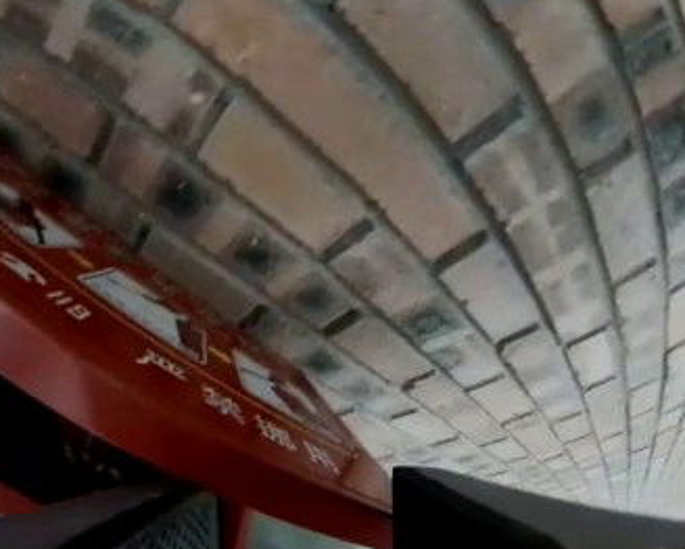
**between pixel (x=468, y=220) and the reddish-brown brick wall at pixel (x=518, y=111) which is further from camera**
Pixel (x=468, y=220) is more distant.

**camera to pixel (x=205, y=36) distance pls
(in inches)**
5.9in, roughly.

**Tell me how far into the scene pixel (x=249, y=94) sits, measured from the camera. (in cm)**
Close to 17.3cm.

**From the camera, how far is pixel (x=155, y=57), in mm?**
Roughly 155mm from the viewpoint.

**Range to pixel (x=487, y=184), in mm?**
Depth: 202mm.

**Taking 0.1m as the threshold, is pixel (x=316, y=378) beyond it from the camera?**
Yes

